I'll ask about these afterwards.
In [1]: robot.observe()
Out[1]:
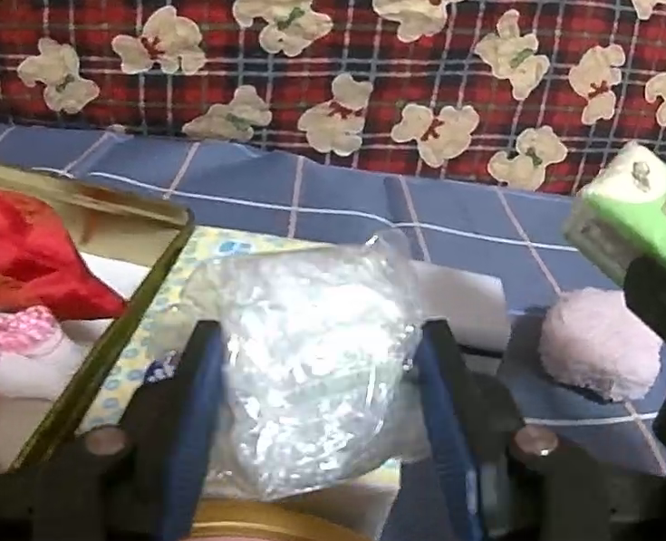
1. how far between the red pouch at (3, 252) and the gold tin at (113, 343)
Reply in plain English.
The distance from the red pouch at (3, 252) to the gold tin at (113, 343) is 1.8 in.
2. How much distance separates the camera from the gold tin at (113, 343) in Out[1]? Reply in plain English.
The camera sees the gold tin at (113, 343) in Out[1] at a depth of 6.8 in.
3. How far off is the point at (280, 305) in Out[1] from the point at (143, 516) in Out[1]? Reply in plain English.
Between the point at (143, 516) in Out[1] and the point at (280, 305) in Out[1], the distance is 2.4 in.
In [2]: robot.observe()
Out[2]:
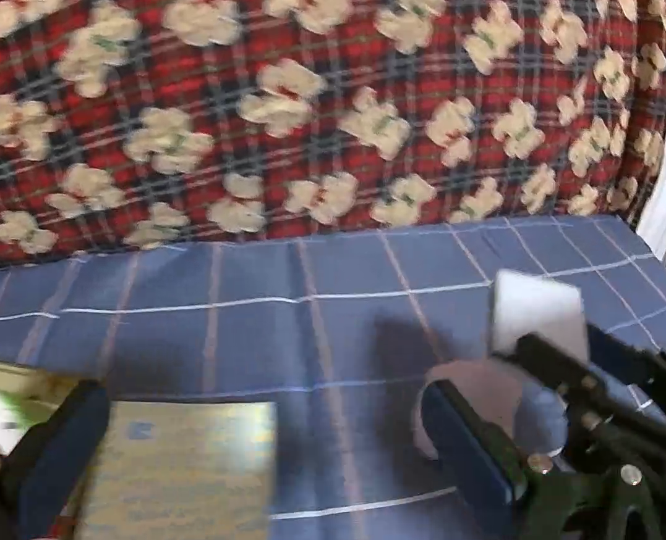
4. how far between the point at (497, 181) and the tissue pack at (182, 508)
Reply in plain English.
The distance separating the point at (497, 181) and the tissue pack at (182, 508) is roughly 17.9 in.
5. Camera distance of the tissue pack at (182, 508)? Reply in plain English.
The tissue pack at (182, 508) has a depth from the camera of 5.2 in.
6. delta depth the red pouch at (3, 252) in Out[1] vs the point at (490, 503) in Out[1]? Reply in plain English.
The offset in depth of the red pouch at (3, 252) in Out[1] relative to the point at (490, 503) in Out[1] is 3.2 in.
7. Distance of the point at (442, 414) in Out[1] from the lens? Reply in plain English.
The point at (442, 414) in Out[1] sits 3.8 in from the camera.
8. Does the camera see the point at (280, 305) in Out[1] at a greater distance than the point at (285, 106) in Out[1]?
No.
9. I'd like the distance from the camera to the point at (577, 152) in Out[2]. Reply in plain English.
The scene depth at the point at (577, 152) in Out[2] is 16.7 in.
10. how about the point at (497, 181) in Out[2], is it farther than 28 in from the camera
No.
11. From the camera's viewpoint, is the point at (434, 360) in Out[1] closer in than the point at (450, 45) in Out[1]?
Yes.
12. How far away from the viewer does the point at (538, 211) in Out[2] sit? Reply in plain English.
The photo places the point at (538, 211) in Out[2] at a depth of 18.6 in.
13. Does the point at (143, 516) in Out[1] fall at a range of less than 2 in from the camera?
No.
